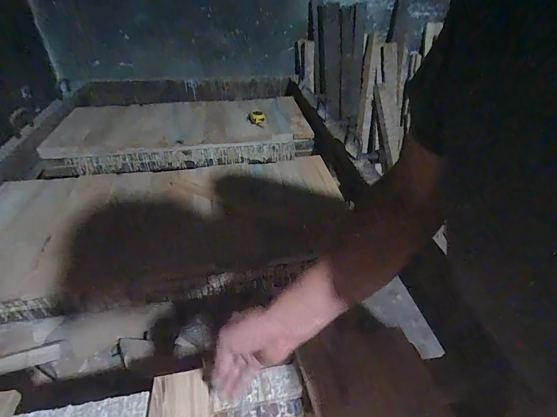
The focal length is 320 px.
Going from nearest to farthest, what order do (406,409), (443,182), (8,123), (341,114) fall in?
(406,409) → (443,182) → (8,123) → (341,114)

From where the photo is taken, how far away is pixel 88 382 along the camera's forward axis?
0.93 meters

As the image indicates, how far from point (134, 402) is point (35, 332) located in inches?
26.76

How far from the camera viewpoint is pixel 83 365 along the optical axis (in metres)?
0.93

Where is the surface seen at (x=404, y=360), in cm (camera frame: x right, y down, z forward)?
(22.9, 27.7, 57.5)

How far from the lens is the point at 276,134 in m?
1.23

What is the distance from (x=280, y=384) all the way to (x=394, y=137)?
4.980 ft

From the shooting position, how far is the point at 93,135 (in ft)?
3.83

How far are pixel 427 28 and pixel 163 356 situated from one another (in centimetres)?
192.6

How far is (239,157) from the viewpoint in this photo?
1197 mm

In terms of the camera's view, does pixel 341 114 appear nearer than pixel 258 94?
No

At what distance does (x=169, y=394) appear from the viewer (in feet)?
1.58

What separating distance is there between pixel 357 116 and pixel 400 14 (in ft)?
1.71

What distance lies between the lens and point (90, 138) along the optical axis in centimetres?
117.3

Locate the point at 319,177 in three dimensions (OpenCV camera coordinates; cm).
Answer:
(13.5, -10.2, 104.8)

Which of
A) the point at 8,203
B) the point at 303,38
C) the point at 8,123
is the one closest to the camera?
the point at 8,203

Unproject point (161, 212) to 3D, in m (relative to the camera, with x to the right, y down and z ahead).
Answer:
(-0.350, 0.013, 0.948)

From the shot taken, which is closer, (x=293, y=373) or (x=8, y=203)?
(x=293, y=373)

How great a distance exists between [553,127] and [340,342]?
535mm

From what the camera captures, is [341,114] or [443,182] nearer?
[443,182]

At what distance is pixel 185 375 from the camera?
50.4 cm

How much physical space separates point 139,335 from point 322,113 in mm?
1057

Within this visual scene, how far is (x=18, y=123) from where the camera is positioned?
3.363 ft
